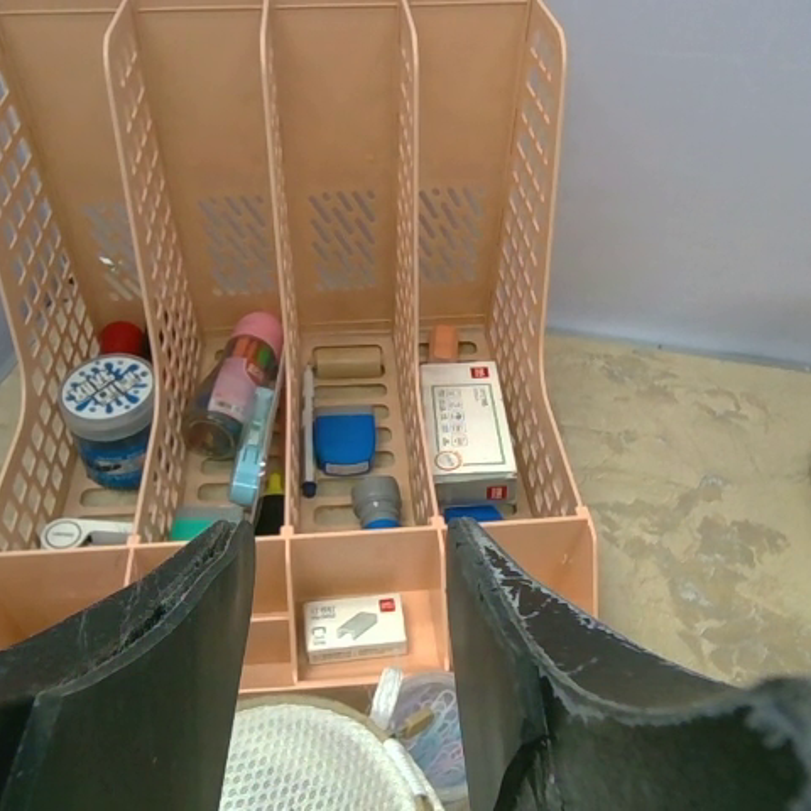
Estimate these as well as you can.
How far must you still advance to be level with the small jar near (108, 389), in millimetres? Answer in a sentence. For the fingertips to be even with the small jar near (108, 389), the arm must advance 245 mm.
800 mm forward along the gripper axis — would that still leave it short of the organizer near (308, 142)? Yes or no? no
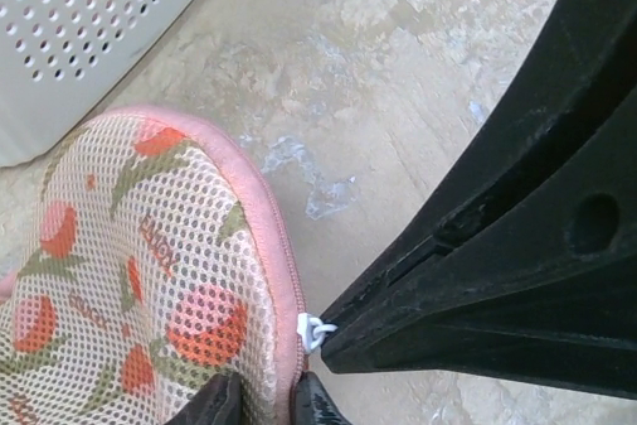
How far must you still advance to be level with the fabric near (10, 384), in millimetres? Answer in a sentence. For the fingertips to be even with the fabric, the arm must advance 41 mm.
